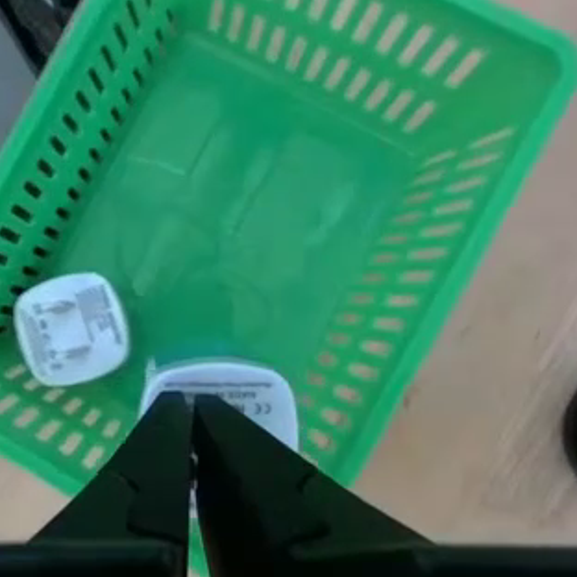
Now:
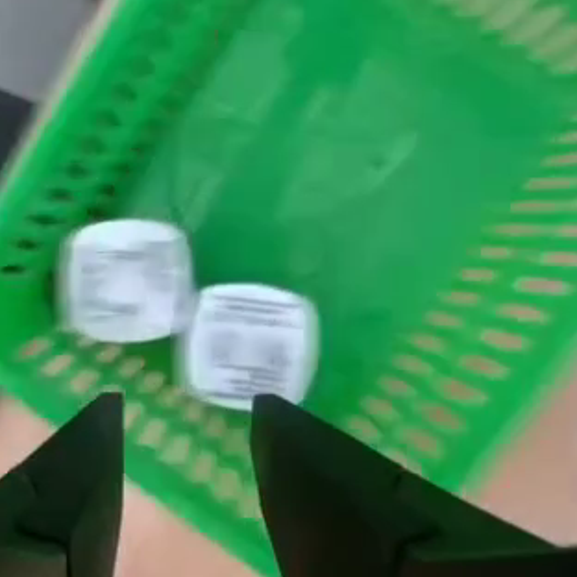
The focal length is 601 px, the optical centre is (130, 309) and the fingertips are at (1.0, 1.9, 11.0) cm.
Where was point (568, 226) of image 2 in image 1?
[419, 254]
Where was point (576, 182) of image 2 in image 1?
[421, 216]
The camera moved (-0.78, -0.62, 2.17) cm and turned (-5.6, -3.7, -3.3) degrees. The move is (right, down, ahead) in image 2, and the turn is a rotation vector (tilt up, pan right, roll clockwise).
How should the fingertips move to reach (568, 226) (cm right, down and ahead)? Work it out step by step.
In image 1: (419, 254)
Lens distortion: small
Corrected for the turn = (419, 254) rotated by (5.6, 3.7, 3.3) degrees = (477, 210)
Disparity in x = 477 − 568 = -91 px
Pixels from centre = 477 − 130 = 347 px
Depth = (focal length × move right − pixels from centre × move ahead) / disparity = (601 × (-0.78) − 347 × 2.17) / (-91) = (-468.78 − 752.99) / (-91) = -1221.77 / (-91) = 13.4 cm
Right of the camera = (x − centre x) × depth / focal length = (568 − 130) × 13.4 / 601 = 9.8 cm
Down from the camera = (y − centre y) × depth / focal length = (226 − 309) × 13.4 / 601 = -1.9 cm
Offset = (right, down, depth) − fingertips = (9.8, -1.9, 13.4) − (1.0, 1.9, 11.0) = (8.8, -3.8, 2.4) cm
Between the fingers? no
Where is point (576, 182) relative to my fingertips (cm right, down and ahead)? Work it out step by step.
In image 1: (421, 216)
Lens distortion: small
Corrected for the turn = (421, 216) rotated by (5.6, 3.7, 3.3) degrees = (484, 170)
Disparity in x = 484 − 576 = -92 px
Pixels from centre = 484 − 130 = 354 px
Depth = (focal length × move right − pixels from centre × move ahead) / disparity = (601 × (-0.78) − 354 × 2.17) / (-92) = (-468.78 − 768.18) / (-92) = -1236.96 / (-92) = 13.4 cm
Right of the camera = (x − centre x) × depth / focal length = (576 − 130) × 13.4 / 601 = 9.9 cm
Down from the camera = (y − centre y) × depth / focal length = (182 − 309) × 13.4 / 601 = -2.8 cm
Offset = (right, down, depth) − fingertips = (9.9, -2.8, 13.4) − (1.0, 1.9, 11.0) = (8.9, -4.7, 2.4) cm
Between the fingers? no
